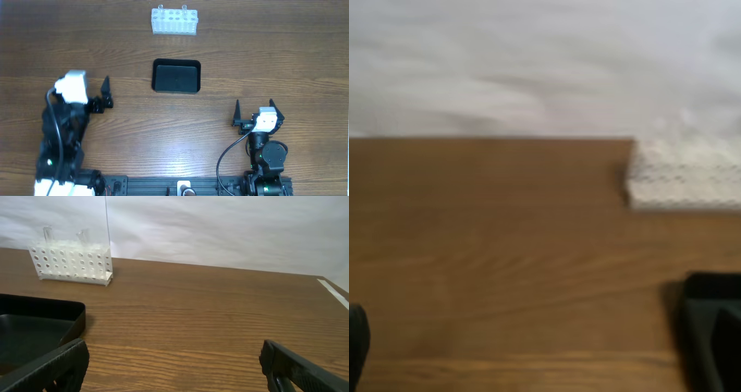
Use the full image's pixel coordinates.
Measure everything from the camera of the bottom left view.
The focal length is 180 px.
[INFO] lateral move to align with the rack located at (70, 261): 10.1 in left.
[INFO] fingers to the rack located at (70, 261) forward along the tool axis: 13.5 in.
